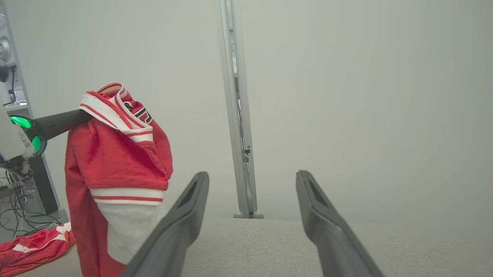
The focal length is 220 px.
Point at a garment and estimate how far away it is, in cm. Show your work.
Location: (118, 158)
Edges: (66, 193), (167, 187)
Size in the image = sqrt((167 - 66)^2 + (193 - 187)^2) = 101 px
Physical size ≈ 11.7 cm
Depth = focal length * physical size / size in the image = 220 * 11.7 / 101 = 25.5 cm
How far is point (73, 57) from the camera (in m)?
0.849
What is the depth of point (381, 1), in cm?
57.5
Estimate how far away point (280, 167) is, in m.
0.774
